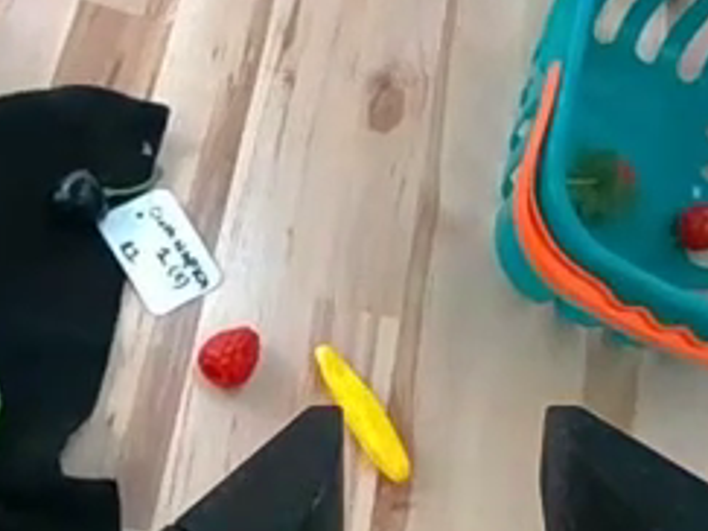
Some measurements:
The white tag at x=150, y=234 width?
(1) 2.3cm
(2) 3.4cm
2

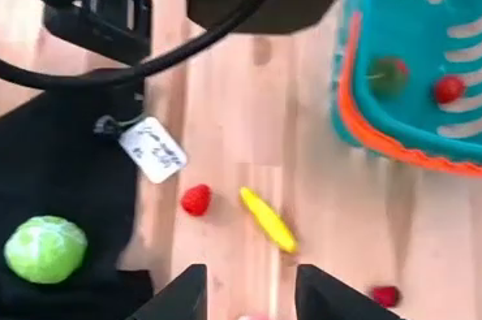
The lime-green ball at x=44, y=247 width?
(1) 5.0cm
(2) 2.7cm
1

